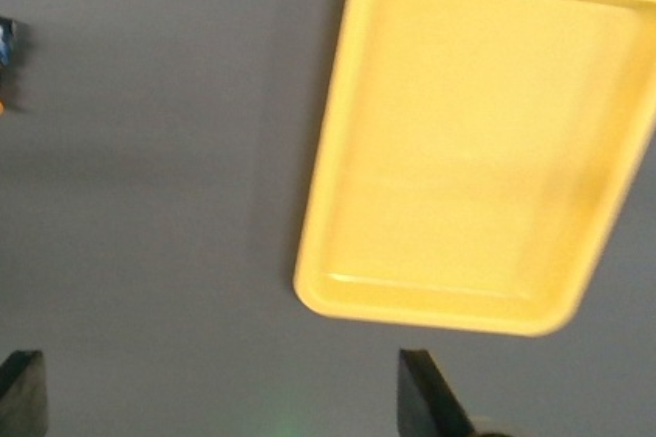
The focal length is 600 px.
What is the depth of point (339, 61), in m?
0.47
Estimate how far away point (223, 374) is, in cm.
64.1
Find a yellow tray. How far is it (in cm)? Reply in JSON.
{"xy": [499, 90], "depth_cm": 50.3}
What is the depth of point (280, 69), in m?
0.50
